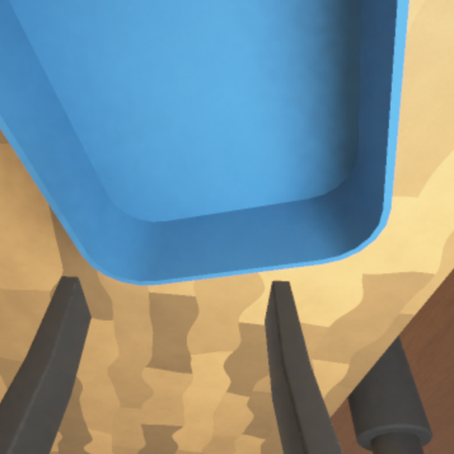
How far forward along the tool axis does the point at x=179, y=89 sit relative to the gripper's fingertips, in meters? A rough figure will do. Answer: It's 0.14 m.
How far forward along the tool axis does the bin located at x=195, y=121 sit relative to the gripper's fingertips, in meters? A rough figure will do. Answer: It's 0.14 m.
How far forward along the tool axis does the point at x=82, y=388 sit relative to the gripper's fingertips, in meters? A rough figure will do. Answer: It's 0.14 m.
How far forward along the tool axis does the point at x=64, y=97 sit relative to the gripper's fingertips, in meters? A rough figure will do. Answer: It's 0.15 m.
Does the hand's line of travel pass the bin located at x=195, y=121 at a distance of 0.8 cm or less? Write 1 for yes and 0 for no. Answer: 0
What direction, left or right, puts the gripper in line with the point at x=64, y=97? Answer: Going by the photo, left.
